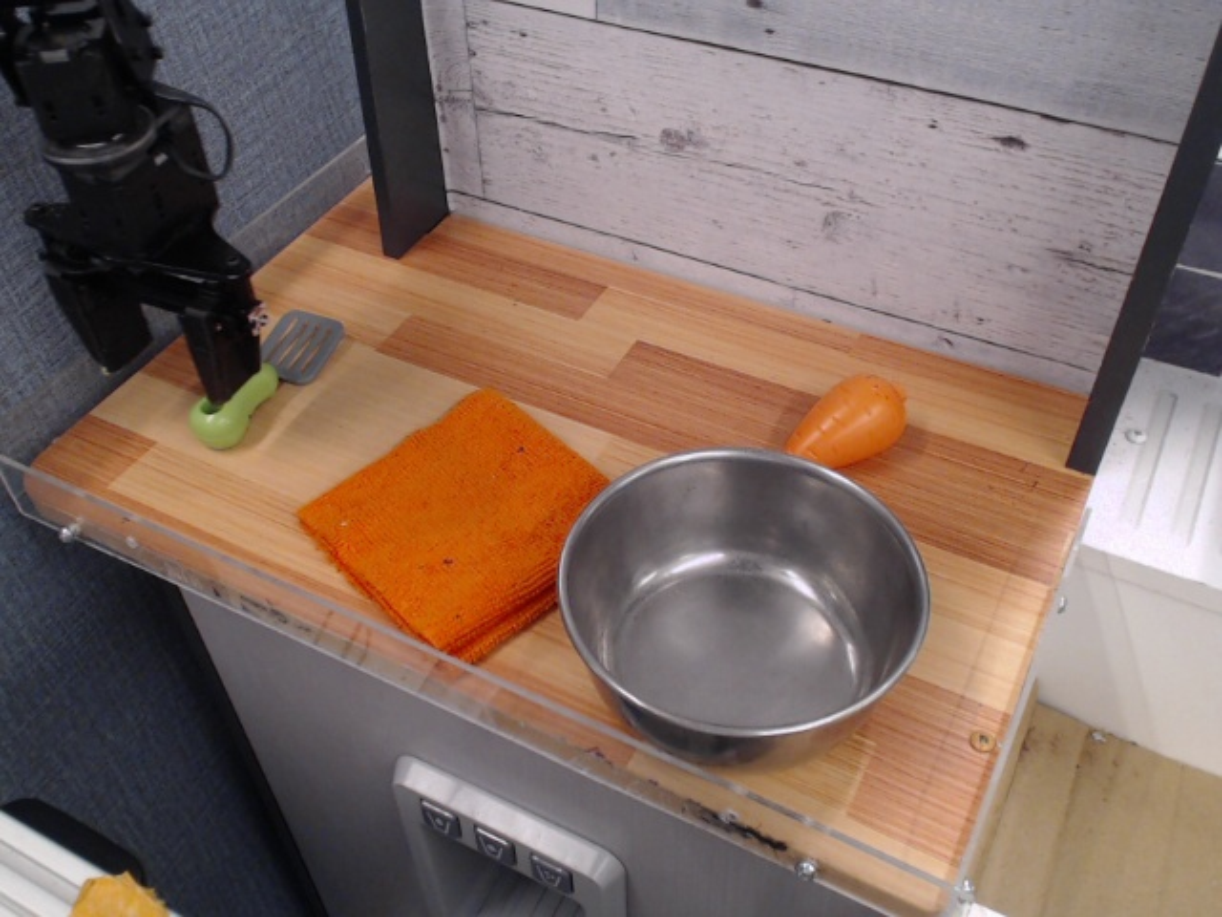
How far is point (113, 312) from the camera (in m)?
0.475
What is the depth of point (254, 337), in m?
0.464
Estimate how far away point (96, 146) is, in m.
0.398
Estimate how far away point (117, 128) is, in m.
0.396
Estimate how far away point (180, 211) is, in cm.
43.7
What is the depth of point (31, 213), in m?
0.452
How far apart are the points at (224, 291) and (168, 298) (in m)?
0.028
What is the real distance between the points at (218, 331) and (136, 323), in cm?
7.5
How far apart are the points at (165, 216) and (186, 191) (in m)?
0.014
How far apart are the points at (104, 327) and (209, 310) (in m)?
0.072
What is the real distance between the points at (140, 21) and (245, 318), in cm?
10.7
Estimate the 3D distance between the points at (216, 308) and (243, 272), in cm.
2.0
